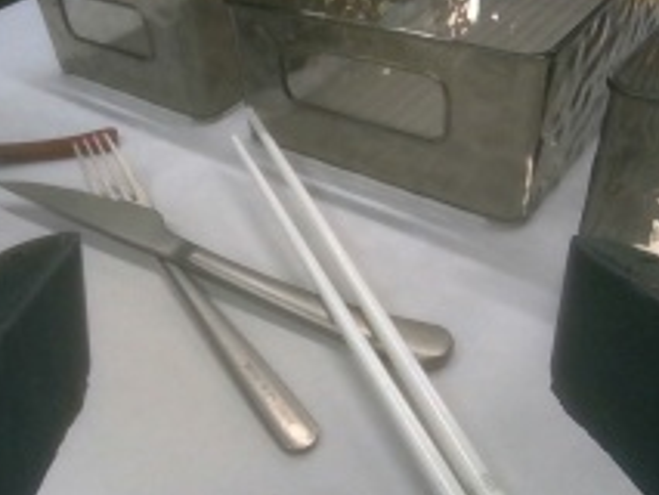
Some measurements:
Given pixel <459, 450> and pixel <601, 94>, return the one closer to the camera.
Pixel <459, 450>
Next, the distance between pixel <264, 150> and pixel <369, 41>. In cm, please.
Roughly 9.7 cm
Is pixel <530, 134> or pixel <276, 477> the nearer one?
Pixel <276, 477>
Does pixel <573, 60> fall at a range of less than 50 cm from the camera?
Yes
So how far away from us is pixel <264, 150> in this picture? In cm, please.
Roughly 34.4 cm
What is the distance between the camera and pixel <369, 41>? In cm, please.
Roughly 26.7 cm
For the log: distance between pixel <459, 450> and pixel <276, 477>? In cm, please.
Roughly 5.5 cm
